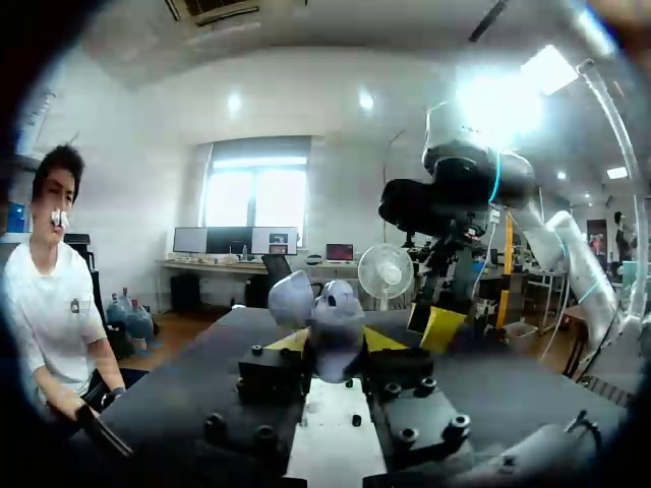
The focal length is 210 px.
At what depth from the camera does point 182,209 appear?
97.68 inches

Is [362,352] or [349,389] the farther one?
[349,389]

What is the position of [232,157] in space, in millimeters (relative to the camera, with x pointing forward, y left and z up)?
(2689, 1509, 1350)

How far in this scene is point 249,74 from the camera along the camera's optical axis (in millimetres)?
1406

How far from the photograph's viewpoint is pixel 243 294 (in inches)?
103.89

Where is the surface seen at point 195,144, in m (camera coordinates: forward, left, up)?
(2.506, 2.148, 1.604)

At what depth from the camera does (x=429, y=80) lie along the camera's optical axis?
143.1 cm

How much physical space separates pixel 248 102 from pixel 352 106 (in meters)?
1.171

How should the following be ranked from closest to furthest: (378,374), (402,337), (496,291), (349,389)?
1. (378,374)
2. (349,389)
3. (402,337)
4. (496,291)

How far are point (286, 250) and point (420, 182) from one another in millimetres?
2312

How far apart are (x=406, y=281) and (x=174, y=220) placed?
290.6cm

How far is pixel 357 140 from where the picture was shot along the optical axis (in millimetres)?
2726

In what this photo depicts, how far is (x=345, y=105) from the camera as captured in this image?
2.013m

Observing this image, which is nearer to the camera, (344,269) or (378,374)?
(378,374)

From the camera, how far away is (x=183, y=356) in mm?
279

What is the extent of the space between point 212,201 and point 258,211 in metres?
0.797

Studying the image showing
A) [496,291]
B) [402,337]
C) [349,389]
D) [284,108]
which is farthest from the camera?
[284,108]

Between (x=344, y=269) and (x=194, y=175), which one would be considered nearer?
(x=344, y=269)

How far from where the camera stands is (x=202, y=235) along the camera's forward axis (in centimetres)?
228.5

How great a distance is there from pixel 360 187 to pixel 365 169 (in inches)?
10.87

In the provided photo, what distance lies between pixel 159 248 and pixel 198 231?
0.612 metres

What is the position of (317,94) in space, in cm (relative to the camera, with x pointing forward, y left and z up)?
(181.0, 17.9, 161.8)

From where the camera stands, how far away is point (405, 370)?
0.073 m
